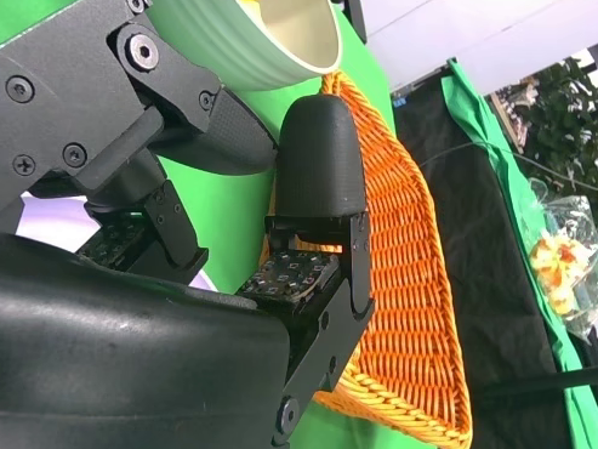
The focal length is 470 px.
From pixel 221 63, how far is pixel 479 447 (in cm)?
75.1

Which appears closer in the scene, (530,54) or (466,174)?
(466,174)

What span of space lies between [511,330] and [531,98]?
3.05 metres

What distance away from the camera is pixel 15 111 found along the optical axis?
0.08 meters

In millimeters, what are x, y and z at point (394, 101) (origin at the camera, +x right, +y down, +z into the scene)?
(267, -344, 1307)

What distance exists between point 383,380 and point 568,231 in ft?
2.37

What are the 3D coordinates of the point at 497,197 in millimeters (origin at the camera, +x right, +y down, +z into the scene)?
(420, -58, 992)

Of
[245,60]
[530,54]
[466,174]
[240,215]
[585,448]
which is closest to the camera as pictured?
[245,60]

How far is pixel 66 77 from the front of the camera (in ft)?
0.29

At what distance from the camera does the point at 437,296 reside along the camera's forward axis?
0.43m

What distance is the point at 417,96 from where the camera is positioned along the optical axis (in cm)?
124.7

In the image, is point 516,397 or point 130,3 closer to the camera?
point 130,3

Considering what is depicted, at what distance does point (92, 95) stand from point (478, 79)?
2999 mm

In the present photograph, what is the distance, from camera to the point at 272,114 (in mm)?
463

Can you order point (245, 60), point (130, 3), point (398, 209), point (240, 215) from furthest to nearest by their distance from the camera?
point (398, 209) → point (240, 215) → point (245, 60) → point (130, 3)

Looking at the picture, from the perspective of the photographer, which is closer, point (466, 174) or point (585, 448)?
point (585, 448)

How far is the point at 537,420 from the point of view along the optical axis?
0.75 meters

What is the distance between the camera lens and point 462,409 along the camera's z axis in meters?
0.36

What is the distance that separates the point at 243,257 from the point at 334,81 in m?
0.17

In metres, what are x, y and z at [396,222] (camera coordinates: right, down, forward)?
(0.102, -0.002, 0.498)

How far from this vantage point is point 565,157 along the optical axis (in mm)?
4447

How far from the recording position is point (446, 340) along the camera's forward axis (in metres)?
0.40

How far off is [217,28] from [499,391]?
746 millimetres
